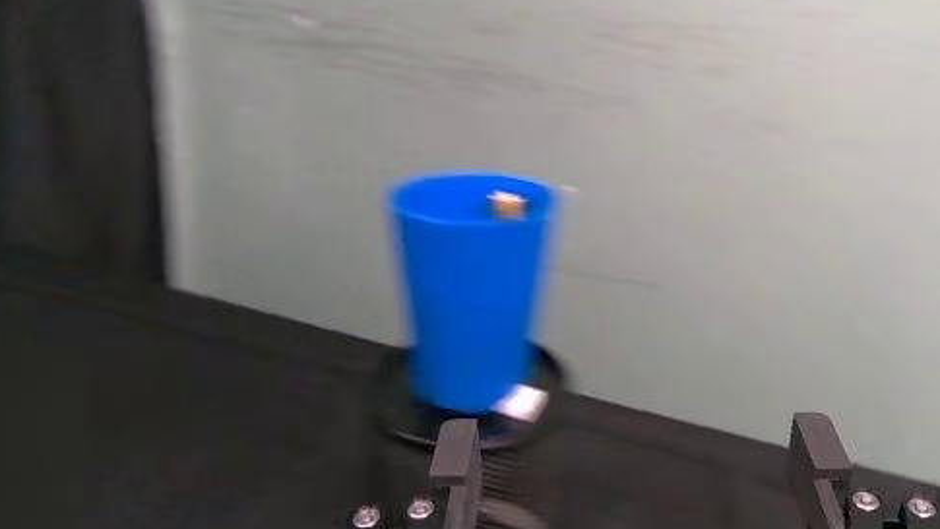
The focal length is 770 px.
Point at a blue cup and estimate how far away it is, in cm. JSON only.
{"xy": [468, 289], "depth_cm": 27.2}
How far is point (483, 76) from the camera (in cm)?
78.9
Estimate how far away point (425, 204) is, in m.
0.31
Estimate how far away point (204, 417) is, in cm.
44.6
